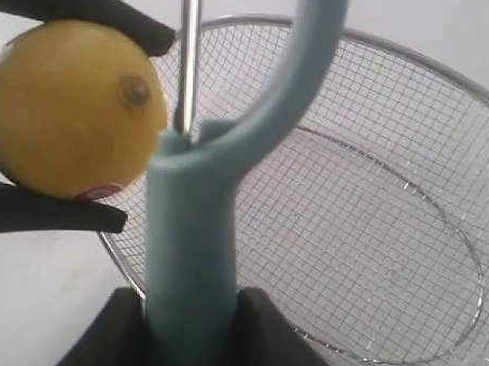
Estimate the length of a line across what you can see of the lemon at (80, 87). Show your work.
Real size ≈ 5.1 cm
Edges: (33, 189), (109, 28)
Size in the image = √((109 − 33)² + (189 − 28)²) = 178 px
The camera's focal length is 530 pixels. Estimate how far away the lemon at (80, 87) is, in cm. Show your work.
Depth = focal length × real size ÷ size in the image = 530 × 5.1 ÷ 178 = 15.2 cm
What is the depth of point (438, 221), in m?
0.340
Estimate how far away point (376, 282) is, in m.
0.333
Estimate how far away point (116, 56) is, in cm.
14.7
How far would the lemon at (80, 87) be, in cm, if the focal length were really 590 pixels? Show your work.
Depth = focal length × real size ÷ size in the image = 590 × 5.1 ÷ 178 = 16.9 cm
